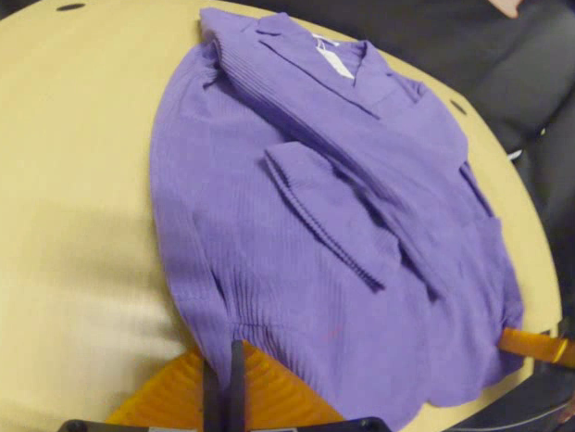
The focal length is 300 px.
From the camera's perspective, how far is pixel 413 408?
0.16 meters

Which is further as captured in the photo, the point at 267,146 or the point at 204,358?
the point at 267,146

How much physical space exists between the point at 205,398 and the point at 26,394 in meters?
0.11

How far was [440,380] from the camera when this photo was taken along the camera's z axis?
18.6 cm

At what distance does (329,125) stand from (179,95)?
0.14m

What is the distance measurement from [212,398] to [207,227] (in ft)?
0.38

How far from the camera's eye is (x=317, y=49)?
0.43 metres

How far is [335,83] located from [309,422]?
1.301 ft

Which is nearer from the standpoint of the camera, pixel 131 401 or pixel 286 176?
pixel 131 401

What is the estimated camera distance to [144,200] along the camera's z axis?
17.5cm

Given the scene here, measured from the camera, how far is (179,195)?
0.18 m

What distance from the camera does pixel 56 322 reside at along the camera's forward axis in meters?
0.11

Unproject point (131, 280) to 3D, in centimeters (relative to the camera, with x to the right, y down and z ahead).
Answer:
(-8.6, 4.1, 14.5)

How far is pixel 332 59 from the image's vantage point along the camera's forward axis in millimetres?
430

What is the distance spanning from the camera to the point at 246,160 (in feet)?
0.72

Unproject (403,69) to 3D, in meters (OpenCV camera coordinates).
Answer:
(0.309, -0.403, 0.617)

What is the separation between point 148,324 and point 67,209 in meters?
0.10

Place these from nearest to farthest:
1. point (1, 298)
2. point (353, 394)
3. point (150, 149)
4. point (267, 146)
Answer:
point (1, 298) → point (353, 394) → point (150, 149) → point (267, 146)

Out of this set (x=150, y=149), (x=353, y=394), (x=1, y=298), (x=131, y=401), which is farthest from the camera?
(x=150, y=149)

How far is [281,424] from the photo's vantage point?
0.241ft

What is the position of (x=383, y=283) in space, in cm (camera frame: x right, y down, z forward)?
(7.1, 5.3, 20.1)

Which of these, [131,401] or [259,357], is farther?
[259,357]

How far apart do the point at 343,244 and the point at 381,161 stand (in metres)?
0.10
